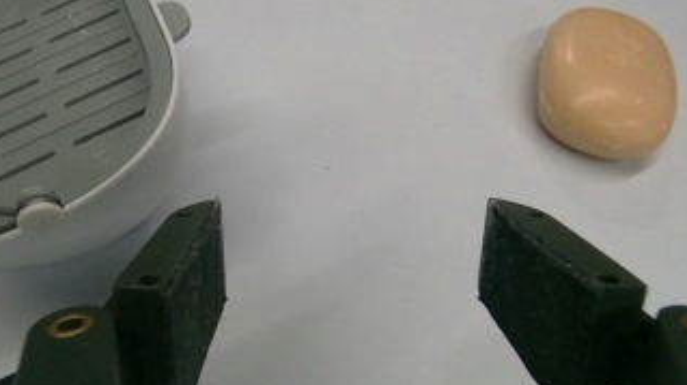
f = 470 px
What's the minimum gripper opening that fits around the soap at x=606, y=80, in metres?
about 0.059 metres
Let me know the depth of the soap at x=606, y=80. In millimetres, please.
about 194 millimetres
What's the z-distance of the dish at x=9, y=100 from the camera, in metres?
about 0.146 metres
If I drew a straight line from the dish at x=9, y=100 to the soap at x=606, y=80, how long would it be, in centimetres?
about 22.5 centimetres
